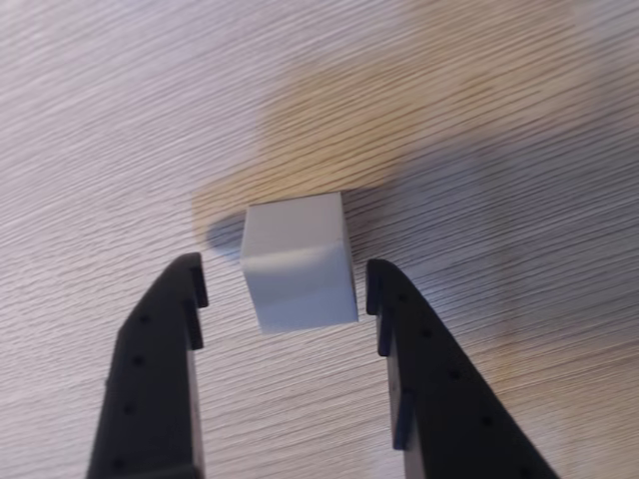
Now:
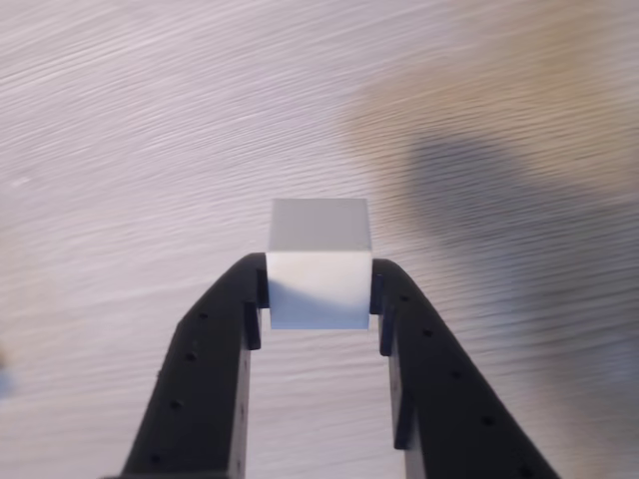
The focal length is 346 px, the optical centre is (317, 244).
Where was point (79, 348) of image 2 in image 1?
out of view
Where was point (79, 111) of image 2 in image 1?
out of view
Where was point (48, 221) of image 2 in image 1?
out of view
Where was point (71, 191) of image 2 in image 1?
out of view
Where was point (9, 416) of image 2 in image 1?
out of view
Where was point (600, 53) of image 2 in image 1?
out of view
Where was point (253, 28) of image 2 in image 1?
out of view
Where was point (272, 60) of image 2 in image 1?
out of view
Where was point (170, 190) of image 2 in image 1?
out of view
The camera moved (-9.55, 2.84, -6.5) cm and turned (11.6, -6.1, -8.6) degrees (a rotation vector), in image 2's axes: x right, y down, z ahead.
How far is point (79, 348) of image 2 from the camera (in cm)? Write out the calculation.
Match in image 1: out of view, so can't triangulate
Depth by eye: about 22.1 cm
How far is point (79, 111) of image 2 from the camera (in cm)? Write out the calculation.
Match in image 1: out of view, so can't triangulate
Depth by eye: about 20.6 cm
